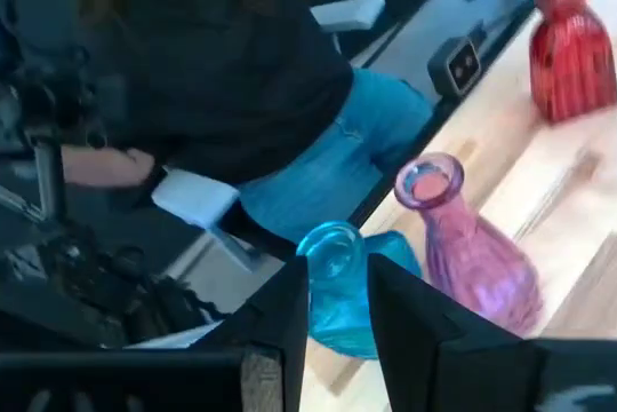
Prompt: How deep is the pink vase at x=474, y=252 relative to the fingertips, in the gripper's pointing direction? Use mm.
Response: 104

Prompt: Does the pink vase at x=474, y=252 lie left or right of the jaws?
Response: right

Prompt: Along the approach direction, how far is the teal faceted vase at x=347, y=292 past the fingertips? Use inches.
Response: 3.8

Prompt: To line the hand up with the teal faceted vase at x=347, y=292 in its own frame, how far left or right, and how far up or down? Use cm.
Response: 1.7 right, 7.1 down

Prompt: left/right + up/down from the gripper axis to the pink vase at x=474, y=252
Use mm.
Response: 94 right, 49 down

